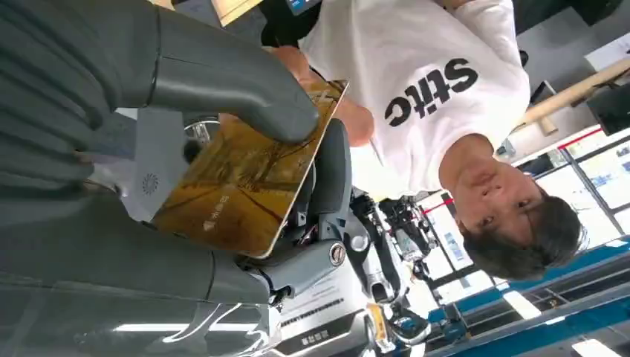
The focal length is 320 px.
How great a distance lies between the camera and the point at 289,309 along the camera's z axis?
7088 mm

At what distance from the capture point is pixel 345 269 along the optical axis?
7.010 metres

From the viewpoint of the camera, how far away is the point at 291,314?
7.037m
